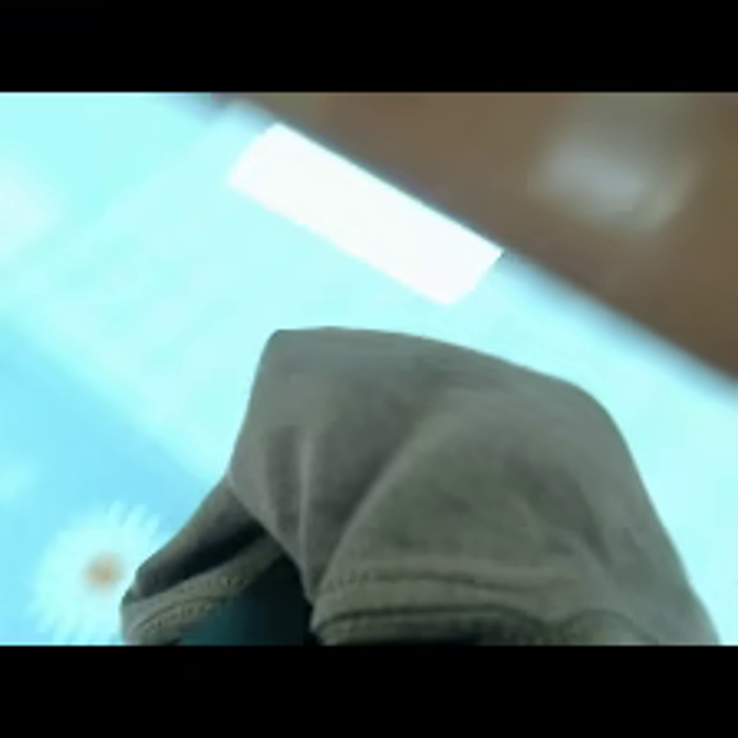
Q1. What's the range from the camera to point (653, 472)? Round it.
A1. approximately 64 centimetres

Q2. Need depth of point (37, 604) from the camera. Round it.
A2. approximately 65 centimetres

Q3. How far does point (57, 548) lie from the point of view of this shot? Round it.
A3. approximately 67 centimetres

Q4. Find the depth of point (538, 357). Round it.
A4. approximately 70 centimetres

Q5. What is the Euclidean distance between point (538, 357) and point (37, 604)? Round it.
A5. approximately 50 centimetres

